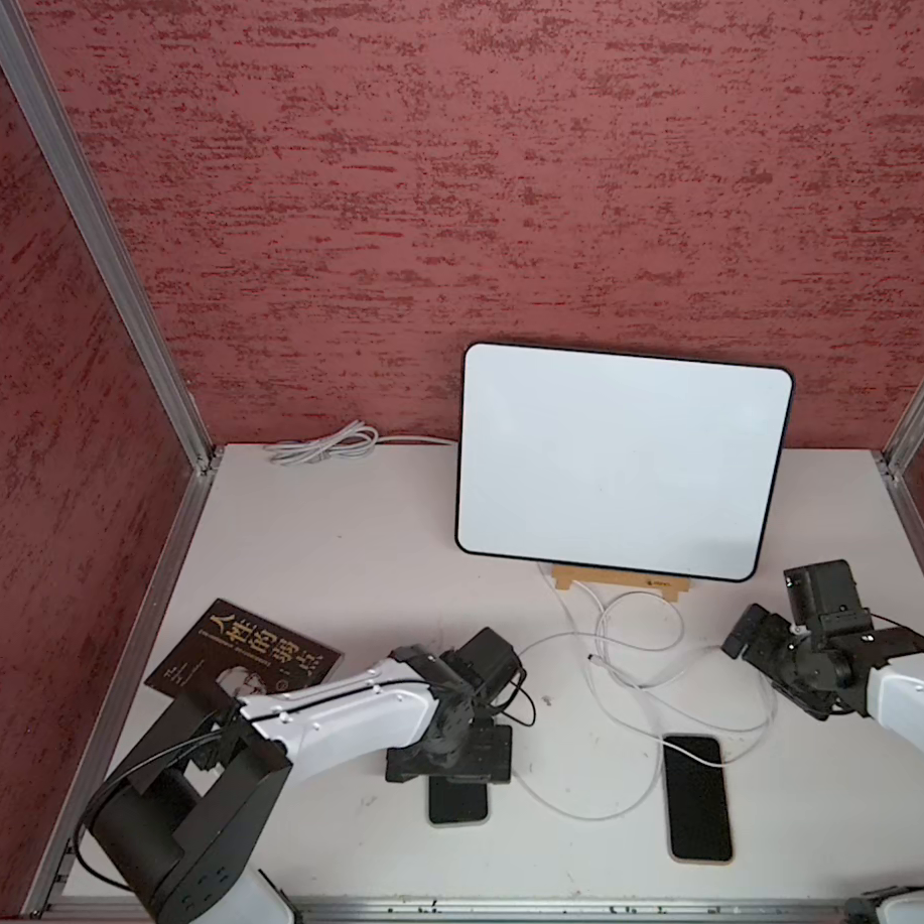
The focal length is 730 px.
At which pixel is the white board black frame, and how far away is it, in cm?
(662, 465), 96.7 cm
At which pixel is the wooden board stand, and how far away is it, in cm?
(670, 585), 101.1 cm
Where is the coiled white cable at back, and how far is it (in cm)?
(286, 452), 119.5 cm
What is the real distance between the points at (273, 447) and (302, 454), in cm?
6.0
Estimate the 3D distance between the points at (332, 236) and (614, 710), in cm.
72.7
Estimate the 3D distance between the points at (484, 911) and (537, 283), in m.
0.799
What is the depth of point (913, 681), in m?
0.583
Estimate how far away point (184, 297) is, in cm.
104.7
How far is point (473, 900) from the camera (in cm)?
80.9
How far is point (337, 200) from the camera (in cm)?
93.3
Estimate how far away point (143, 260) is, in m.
1.001
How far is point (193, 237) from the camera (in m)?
0.977
